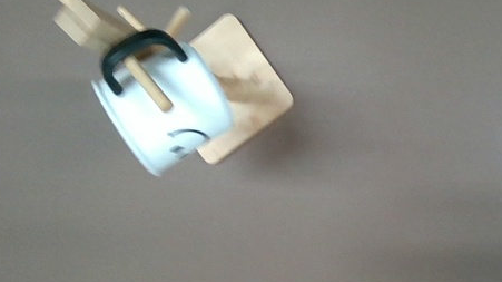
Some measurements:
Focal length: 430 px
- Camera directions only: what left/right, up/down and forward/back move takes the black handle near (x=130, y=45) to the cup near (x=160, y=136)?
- 1.0 cm right, 6.3 cm down, 3.5 cm forward
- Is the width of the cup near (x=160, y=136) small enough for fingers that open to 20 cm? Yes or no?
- yes
